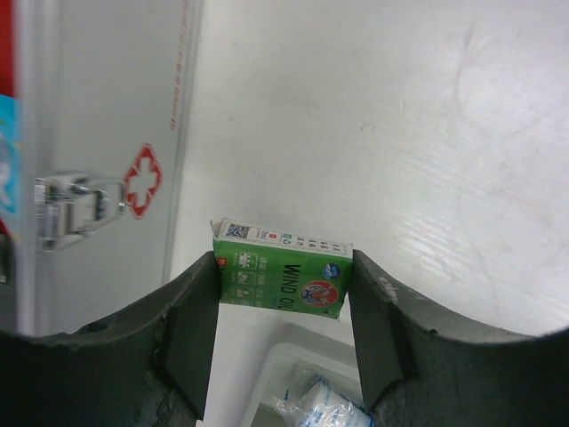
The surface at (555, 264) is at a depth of 21 centimetres.
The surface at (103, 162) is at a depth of 15 centimetres.
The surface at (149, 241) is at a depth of 21 centimetres.
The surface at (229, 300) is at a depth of 14 centimetres.
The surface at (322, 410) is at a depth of 22 centimetres.
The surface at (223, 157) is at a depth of 22 centimetres.
